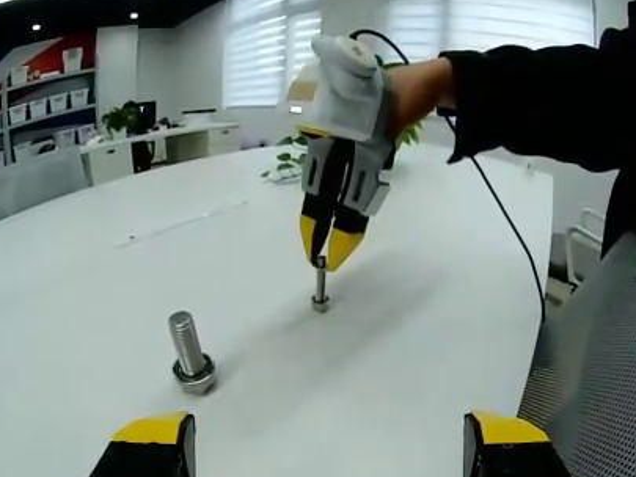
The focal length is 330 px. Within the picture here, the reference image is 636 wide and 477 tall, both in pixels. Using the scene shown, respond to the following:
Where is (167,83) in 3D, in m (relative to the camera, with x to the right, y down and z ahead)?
(-2.703, -2.864, 5.136)

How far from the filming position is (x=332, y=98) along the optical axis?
21.0 cm

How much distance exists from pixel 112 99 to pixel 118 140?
2.695 m

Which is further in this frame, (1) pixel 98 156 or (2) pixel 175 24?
(2) pixel 175 24

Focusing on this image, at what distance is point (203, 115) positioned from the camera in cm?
365.4

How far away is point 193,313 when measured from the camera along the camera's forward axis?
33.1 centimetres

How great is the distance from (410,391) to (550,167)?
2274 millimetres

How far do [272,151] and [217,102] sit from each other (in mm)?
3645

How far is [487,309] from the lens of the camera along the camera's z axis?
34.7 cm

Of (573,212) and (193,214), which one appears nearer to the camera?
(193,214)

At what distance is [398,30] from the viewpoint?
238.9 centimetres

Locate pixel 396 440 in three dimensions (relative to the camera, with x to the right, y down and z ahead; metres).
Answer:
(0.055, 0.140, 0.197)

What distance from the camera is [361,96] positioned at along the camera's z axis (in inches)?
7.99

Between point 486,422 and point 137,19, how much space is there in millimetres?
6567

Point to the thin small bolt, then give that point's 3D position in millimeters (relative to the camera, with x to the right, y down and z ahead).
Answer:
[321, 291], at (3, 53, 333)

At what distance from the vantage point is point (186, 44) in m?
4.696

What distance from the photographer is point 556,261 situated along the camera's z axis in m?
1.204

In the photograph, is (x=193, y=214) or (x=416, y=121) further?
(x=193, y=214)
